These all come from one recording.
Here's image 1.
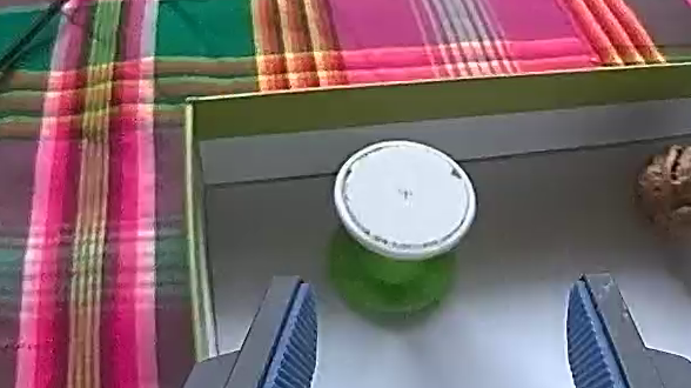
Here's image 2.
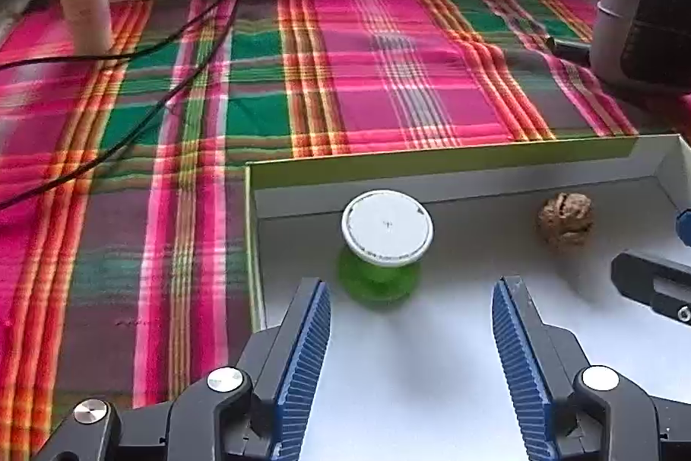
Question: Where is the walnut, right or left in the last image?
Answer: right

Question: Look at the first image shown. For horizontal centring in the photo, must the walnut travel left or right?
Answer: left

